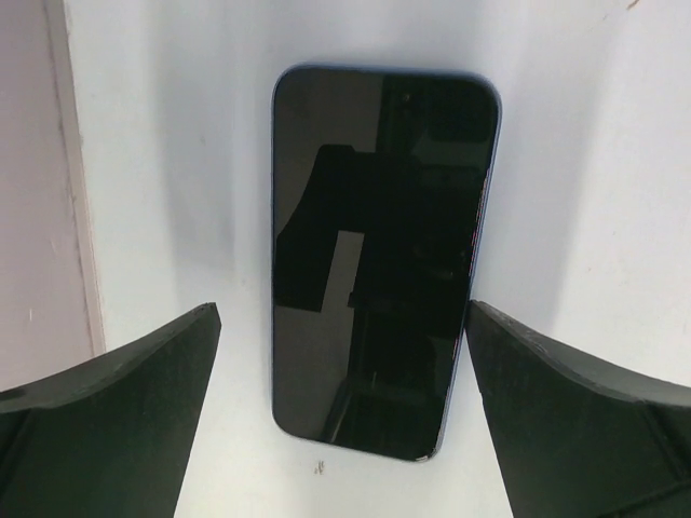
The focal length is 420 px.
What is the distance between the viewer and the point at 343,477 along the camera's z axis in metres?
0.182

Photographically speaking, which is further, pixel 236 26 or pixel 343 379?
pixel 343 379

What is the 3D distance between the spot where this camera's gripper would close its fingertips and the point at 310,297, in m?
0.015

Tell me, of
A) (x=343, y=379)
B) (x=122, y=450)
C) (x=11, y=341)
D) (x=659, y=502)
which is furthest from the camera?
(x=11, y=341)

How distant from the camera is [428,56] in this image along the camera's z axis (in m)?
0.125

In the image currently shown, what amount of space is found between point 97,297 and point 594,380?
18.2cm

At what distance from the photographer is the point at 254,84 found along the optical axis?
0.137 m

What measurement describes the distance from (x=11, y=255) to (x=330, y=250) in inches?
5.50

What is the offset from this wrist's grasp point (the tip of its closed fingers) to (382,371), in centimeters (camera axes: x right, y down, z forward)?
(1.4, 2.3, 0.9)

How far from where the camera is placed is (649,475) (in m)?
0.063

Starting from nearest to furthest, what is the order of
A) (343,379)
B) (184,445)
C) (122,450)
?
1. (122,450)
2. (184,445)
3. (343,379)

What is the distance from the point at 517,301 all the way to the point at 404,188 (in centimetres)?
5.5

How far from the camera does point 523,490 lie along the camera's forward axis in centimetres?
10.7

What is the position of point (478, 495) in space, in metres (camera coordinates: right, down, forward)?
(0.053, 0.096, 0.172)

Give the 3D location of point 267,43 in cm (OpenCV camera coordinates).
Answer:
(-2.6, -6.9, 13.3)

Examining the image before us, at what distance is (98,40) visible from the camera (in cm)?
14.3

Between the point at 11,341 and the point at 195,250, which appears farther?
the point at 11,341

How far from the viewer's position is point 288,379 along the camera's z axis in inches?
6.63

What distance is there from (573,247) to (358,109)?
0.082 m

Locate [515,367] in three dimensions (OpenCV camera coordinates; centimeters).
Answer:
(4.4, 2.8, 11.1)

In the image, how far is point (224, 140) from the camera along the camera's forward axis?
0.145 metres

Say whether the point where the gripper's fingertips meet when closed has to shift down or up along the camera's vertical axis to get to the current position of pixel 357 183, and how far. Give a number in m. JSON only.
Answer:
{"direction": "up", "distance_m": 0.043}

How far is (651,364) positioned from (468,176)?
0.091m

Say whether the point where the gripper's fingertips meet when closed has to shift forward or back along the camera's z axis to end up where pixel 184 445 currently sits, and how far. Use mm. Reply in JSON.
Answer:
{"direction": "back", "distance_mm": 31}

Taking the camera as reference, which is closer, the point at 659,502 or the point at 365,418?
the point at 659,502

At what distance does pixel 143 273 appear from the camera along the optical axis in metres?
0.168

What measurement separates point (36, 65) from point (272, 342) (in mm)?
136
